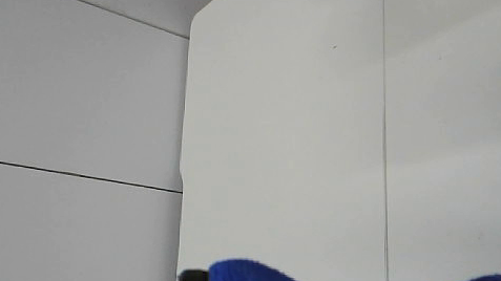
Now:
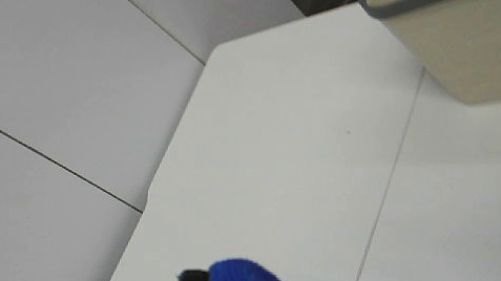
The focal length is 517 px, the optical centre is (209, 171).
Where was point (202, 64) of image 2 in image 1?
[185, 39]
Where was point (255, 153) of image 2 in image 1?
[260, 100]
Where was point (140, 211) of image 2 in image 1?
[179, 192]
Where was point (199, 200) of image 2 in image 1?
[226, 162]
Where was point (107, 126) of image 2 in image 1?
[122, 127]
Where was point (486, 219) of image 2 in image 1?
[479, 76]
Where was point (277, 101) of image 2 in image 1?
[263, 45]
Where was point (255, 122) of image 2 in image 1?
[251, 72]
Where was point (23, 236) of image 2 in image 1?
[86, 249]
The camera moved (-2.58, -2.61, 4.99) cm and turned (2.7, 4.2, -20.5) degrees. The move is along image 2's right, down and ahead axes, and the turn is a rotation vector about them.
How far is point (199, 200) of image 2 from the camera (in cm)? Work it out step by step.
Match in image 1: (226, 162)
Lens distortion: small
Corrected for the turn = (226, 162) rotated by (-2.7, -4.2, 20.5) degrees = (187, 186)
Shift in y = 186 - 200 = -14 px
Pixels from centre = 186 - 171 = 15 px
Depth = (focal length * move down - pixels from centre * move ahead) / shift = (517 * (-2.61) - 15 * 4.99) / (-14) = (-1349.37 - 74.85) / (-14) = -1424.22 / (-14) = 101.7 cm
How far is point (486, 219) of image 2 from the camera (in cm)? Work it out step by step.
Match in image 1: (479, 76)
Lens distortion: small
Corrected for the turn = (479, 76) rotated by (-2.7, -4.2, 20.5) degrees = (443, 193)
Shift in x = 443 - 486 = -43 px
Pixels from centre = 443 - 209 = 234 px
Depth = (focal length * move right - pixels from centre * move ahead) / shift = (517 * (-2.58) - 234 * 4.99) / (-43) = (-1333.86 - 1167.66) / (-43) = -2501.52 / (-43) = 58.2 cm
